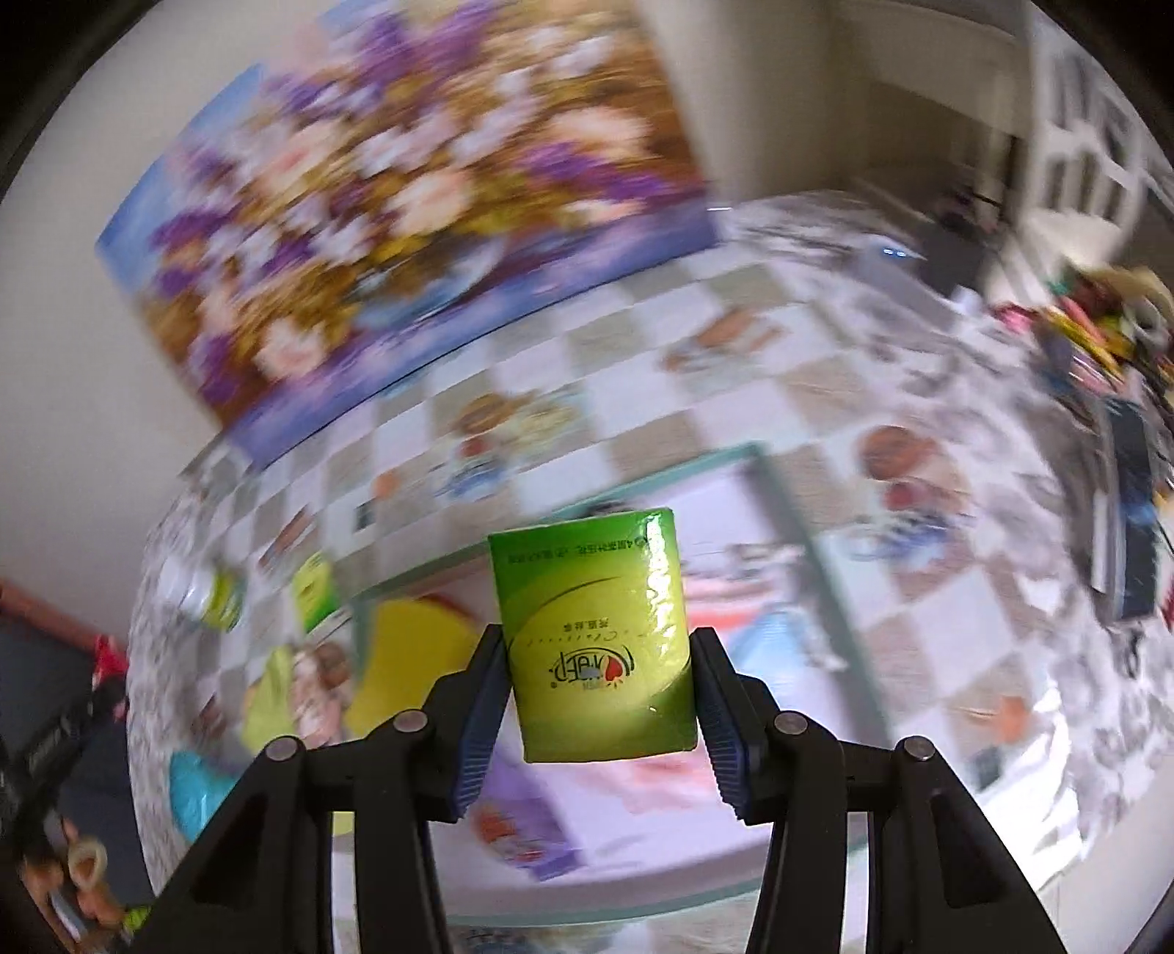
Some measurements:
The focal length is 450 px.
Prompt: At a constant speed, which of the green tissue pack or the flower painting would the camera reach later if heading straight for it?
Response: the flower painting

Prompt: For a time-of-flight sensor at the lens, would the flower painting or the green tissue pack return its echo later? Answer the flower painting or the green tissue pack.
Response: the flower painting

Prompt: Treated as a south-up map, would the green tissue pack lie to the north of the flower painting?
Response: yes

